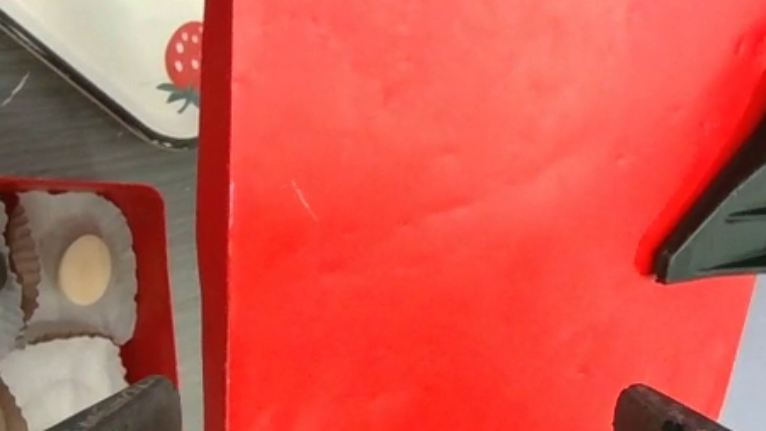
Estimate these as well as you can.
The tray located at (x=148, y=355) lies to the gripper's left.
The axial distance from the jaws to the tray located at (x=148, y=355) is 15.8 centimeters.
